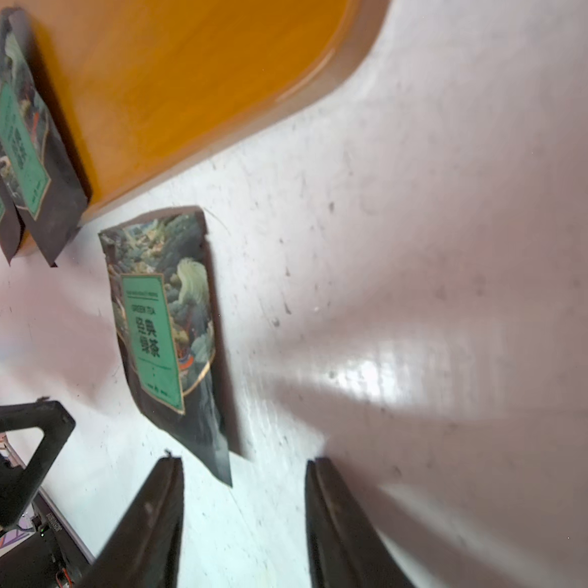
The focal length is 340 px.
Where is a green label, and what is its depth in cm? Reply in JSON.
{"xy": [147, 311], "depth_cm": 13.6}
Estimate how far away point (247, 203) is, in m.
0.094
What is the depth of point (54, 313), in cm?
24.1
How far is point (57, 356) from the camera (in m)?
0.257
